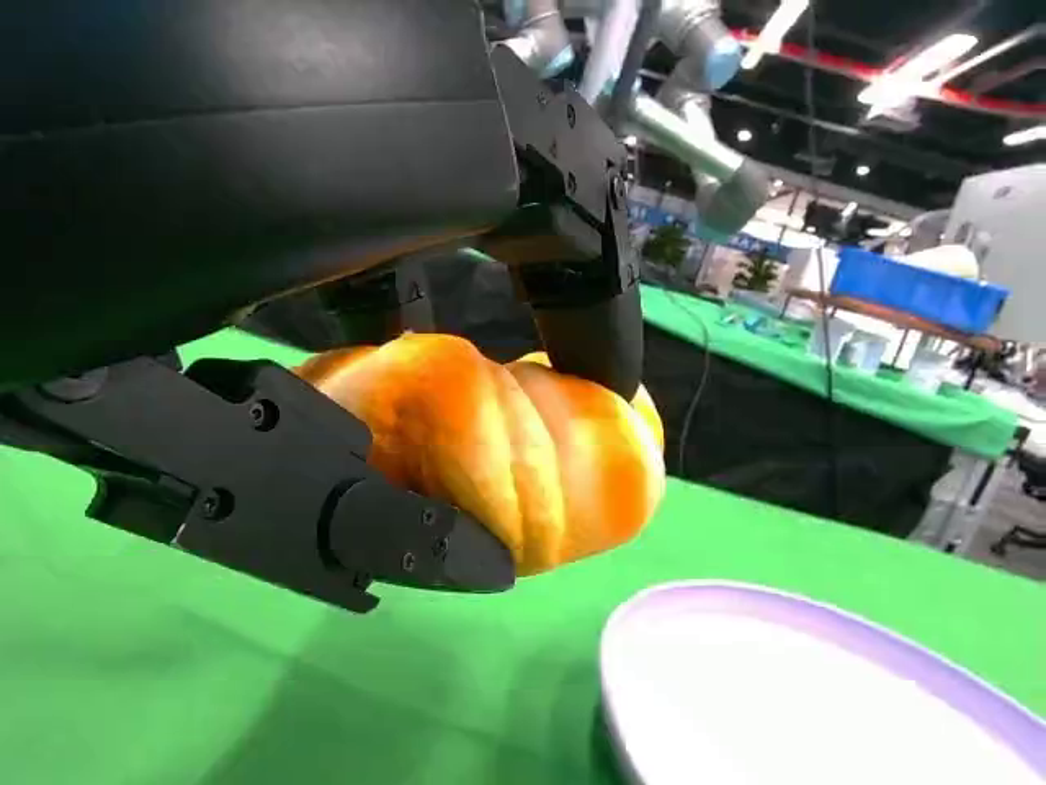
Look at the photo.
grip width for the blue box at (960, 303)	6.6 cm
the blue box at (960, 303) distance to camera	95.6 cm
